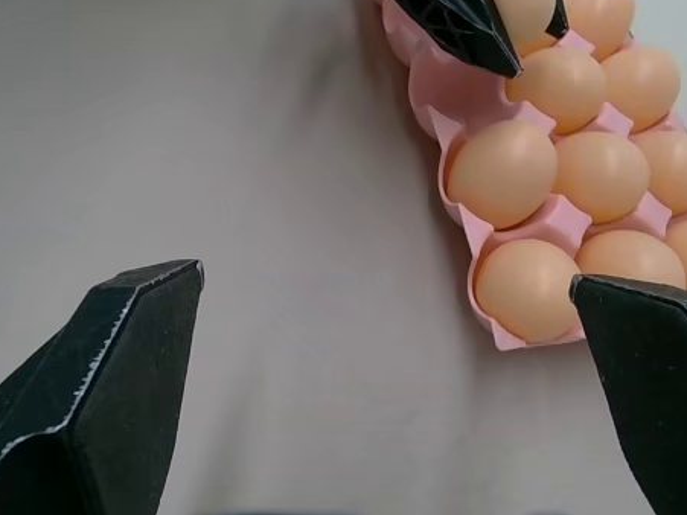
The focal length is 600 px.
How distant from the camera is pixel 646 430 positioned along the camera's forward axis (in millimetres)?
82

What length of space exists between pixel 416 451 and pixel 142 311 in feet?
0.528

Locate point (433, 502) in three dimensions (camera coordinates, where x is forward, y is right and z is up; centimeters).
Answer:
(20.7, 3.1, -8.4)

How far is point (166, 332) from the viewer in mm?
84

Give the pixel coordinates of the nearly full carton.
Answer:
[434, 111]

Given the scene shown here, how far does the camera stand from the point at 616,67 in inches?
11.06

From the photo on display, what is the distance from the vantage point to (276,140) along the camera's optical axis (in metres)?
0.258

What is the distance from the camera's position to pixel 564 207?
0.787ft

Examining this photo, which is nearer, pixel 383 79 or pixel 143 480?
pixel 143 480

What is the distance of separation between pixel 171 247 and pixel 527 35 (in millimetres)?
159

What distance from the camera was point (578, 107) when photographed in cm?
25.6

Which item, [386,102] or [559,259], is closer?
[559,259]

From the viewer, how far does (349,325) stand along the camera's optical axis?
0.229 m

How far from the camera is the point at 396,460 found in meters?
0.210

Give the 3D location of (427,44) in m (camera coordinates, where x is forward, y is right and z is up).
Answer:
(0.254, 0.036, 0.091)

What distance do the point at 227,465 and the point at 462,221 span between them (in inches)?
4.71

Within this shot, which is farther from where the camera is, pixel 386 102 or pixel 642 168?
pixel 386 102

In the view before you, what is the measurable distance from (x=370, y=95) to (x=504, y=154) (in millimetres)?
84
